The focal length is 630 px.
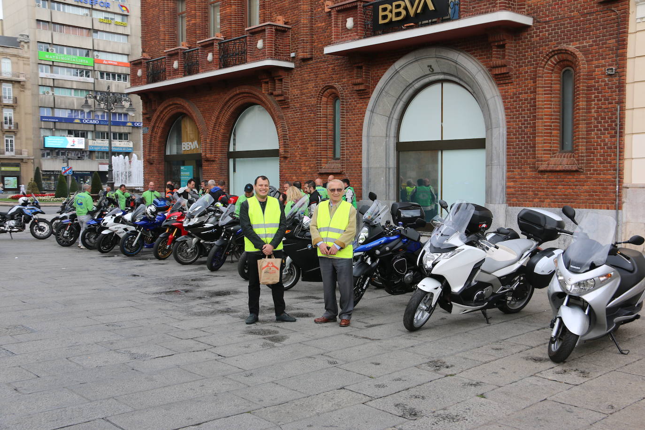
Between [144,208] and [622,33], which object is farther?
[144,208]

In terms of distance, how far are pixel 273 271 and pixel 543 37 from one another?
873 centimetres

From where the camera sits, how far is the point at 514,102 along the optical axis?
43.7 feet

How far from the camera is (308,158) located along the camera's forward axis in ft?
59.0

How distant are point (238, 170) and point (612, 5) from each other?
42.1ft

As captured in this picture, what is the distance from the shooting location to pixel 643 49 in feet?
37.7

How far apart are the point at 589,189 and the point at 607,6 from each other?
3461 mm

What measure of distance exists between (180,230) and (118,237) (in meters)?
2.76

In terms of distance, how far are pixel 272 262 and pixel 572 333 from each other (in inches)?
126

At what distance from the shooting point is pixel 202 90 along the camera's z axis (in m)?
21.5

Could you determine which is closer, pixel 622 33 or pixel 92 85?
pixel 622 33

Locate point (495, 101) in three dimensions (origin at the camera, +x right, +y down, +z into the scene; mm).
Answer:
(3715, -2445, 13562)

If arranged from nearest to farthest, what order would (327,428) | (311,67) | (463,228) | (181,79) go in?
1. (327,428)
2. (463,228)
3. (311,67)
4. (181,79)

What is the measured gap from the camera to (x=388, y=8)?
14.7m

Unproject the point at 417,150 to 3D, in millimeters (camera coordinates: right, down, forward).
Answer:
(2361, -1600, 15766)

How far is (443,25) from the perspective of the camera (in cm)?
1349

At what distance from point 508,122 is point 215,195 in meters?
6.51

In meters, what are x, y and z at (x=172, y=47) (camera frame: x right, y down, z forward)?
(-5.50, -6.14, 23.09)

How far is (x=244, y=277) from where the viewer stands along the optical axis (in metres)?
10.2

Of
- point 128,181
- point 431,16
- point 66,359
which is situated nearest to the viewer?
point 66,359

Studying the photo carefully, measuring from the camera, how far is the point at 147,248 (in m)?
15.9

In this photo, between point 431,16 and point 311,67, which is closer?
point 431,16

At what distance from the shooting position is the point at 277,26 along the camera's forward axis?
1791cm
